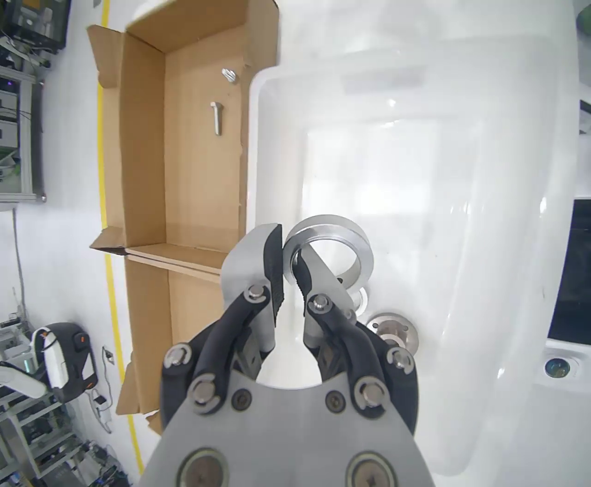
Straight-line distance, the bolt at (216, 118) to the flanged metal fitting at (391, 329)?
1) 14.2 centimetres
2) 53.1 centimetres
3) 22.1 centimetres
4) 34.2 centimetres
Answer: 4)
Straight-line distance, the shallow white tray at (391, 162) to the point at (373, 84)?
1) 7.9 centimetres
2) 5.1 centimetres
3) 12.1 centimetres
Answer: 1)
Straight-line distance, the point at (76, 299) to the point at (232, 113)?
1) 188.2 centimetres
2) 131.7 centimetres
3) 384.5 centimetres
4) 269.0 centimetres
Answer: 4)
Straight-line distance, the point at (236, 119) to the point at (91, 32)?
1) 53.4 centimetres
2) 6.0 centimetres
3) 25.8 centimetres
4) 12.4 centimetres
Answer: 3)
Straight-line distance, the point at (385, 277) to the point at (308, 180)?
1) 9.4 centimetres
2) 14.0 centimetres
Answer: 2)
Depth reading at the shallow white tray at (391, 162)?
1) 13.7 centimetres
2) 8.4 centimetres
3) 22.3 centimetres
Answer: 3)
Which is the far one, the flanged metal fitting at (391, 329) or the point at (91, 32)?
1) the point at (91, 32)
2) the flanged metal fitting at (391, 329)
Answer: 1)
